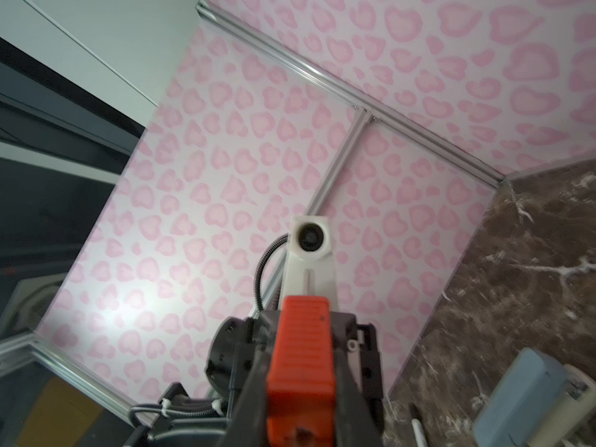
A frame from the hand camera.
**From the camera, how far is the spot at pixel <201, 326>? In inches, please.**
The camera is 28.8 in from the spot at pixel <201, 326>.

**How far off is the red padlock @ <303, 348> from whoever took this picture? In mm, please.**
Roughly 81 mm from the viewpoint.

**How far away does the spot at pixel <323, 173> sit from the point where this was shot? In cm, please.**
Roughly 72.5 cm from the viewpoint.

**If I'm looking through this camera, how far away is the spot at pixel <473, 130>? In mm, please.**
About 586 mm from the camera.

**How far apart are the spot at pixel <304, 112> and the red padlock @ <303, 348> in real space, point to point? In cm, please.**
About 73.7 cm, straight-line.

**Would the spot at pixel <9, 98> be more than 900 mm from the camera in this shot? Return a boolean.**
true

